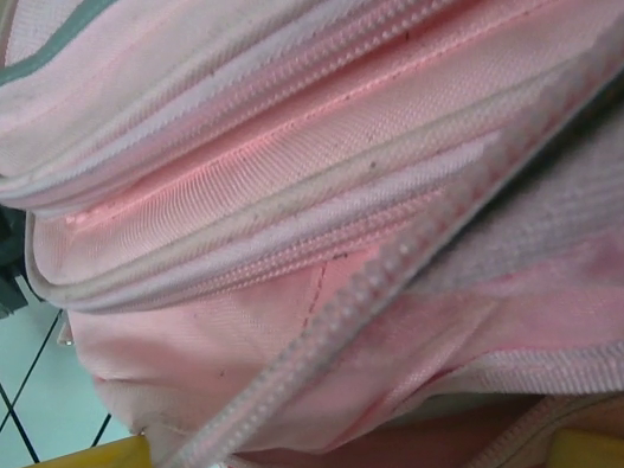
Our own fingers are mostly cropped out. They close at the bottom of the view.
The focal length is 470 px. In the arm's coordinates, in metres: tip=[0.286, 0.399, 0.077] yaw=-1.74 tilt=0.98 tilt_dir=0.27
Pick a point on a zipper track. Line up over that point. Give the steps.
Zipper track: pixel (364, 305)
Where the gripper would land: (402, 459)
Gap right in the picture ~ 0.013 m (as if seen from straight overhead; perspective puts the point's pixel left of the landing spot)
Gap up in the picture ~ 0.024 m
Picture right, in the arm's axes = (cos(yaw), sin(yaw)) = (cos(-1.74), sin(-1.74)) = (-0.168, -0.986)
Picture up, in the arm's axes = (-sin(yaw), cos(yaw)) = (0.986, -0.168)
Move = gap right * picture right + gap up * picture up = 0.013 * (-0.168, -0.986) + 0.024 * (0.986, -0.168) = (0.021, -0.017) m
New position = tip + move = (0.286, 0.399) + (0.021, -0.017) = (0.307, 0.382) m
Distance to move = sqrt(0.021**2 + (-0.017)**2) = 0.027 m
Lined up already (within 0.02 m)? 0.027 >= 0.02, so no
